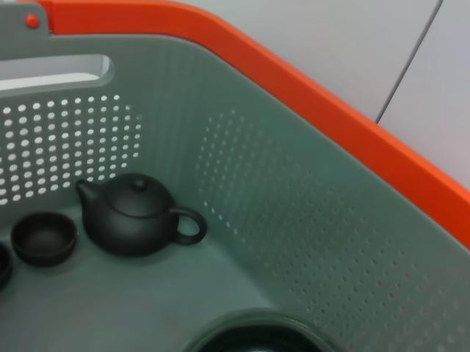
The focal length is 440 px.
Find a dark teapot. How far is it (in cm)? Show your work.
Pixel: (131, 213)
Opposite edges: (83, 221), (187, 208)
Apparent span = sqrt((187 - 83)^2 + (221 - 208)^2) = 105 px
True span: about 9.5 cm
Depth = focal length * true span / apparent span = 440 * 9.5 / 105 = 39.8 cm
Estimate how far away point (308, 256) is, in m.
0.37
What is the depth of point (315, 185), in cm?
33.8
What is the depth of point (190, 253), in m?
0.44
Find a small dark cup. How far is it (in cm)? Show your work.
Pixel: (45, 236)
Opposite edges: (44, 213), (44, 266)
Apparent span = 266 - 213 = 53 px
True span: about 4.9 cm
Depth = focal length * true span / apparent span = 440 * 4.9 / 53 = 40.7 cm
